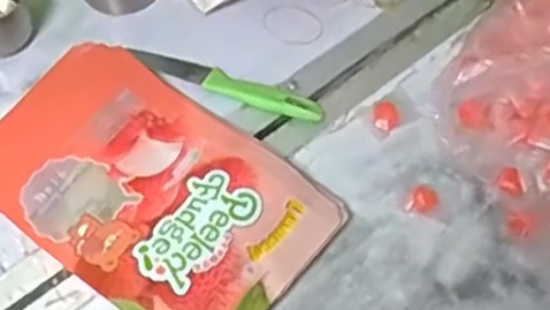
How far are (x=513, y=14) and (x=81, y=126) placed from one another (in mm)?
349

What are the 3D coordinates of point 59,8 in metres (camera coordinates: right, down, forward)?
(-0.193, -0.131, 0.706)

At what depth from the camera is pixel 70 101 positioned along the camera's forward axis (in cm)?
63.9

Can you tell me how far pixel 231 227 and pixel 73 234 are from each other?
0.390 ft

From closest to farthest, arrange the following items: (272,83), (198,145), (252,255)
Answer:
(252,255)
(198,145)
(272,83)

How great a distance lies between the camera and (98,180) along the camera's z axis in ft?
1.987

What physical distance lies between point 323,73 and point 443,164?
127 millimetres

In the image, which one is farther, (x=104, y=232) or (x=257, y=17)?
(x=257, y=17)

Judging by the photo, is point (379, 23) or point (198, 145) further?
point (379, 23)

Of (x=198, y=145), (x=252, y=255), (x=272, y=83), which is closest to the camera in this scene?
(x=252, y=255)

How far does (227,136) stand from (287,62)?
10.5 cm

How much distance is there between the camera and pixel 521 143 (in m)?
0.626

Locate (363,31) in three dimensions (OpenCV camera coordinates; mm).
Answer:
(76, -107, 705)

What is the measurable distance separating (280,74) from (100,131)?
16.0cm

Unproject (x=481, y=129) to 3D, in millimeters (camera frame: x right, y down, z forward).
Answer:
(160, -20, 640)

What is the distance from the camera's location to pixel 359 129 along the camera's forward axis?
64.8 centimetres

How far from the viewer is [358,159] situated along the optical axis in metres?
0.633

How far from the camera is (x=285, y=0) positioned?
0.722 meters

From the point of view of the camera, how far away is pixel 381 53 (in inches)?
27.39

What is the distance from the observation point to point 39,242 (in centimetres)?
57.9

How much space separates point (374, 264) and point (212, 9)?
0.268m

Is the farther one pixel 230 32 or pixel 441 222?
pixel 230 32

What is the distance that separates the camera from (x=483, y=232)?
603 millimetres
